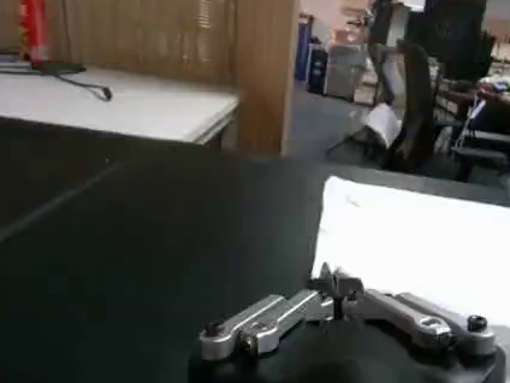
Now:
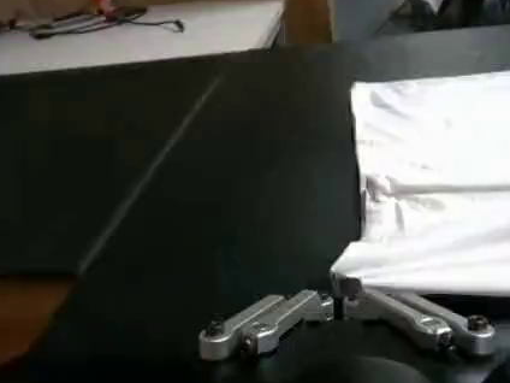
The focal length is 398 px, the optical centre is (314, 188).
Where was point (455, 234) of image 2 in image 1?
out of view
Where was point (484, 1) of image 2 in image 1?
[433, 148]
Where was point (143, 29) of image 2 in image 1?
[66, 87]
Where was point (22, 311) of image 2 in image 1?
out of view
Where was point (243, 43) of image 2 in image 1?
[170, 131]
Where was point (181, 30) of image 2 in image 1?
[106, 99]
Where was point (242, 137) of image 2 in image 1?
[92, 269]
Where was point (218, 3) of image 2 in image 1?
[167, 82]
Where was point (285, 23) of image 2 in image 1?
[236, 121]
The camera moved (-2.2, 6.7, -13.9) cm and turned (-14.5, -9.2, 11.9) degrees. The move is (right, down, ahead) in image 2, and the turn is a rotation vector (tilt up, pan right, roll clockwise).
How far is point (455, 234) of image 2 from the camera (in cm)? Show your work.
Match in image 1: out of view, so can't triangulate
Depth: about 25.4 cm
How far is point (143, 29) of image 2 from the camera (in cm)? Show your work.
Match in image 1: (66, 87)
Lens distortion: small
With the camera's turn undone = (66, 87) rotated by (14.5, 9.2, -11.9) degrees = (106, 34)
Disparity in x = 106 - 143 = -37 px
Pixels from centre = 106 - 314 = -208 px
Depth = (focal length * move right - pixels from centre * move ahead) / disparity = (398 * (-2.2) - (-208) * (-13.9)) / (-37) = (-875.6 - 2891.2) / (-37) = -3766.8 / (-37) = 101.8 cm
